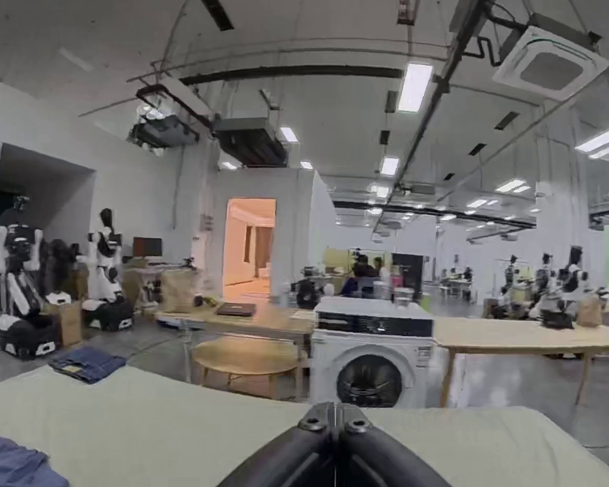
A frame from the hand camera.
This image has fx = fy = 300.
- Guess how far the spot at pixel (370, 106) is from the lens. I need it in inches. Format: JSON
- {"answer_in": 282.6}
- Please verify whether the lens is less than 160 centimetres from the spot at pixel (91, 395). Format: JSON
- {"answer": true}
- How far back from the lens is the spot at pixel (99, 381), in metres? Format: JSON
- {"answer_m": 0.856}
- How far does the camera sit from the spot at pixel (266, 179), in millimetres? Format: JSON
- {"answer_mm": 6627}
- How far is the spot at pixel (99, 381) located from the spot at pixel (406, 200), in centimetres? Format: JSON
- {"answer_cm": 820.3}
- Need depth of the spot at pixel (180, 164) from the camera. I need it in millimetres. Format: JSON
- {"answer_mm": 6170}
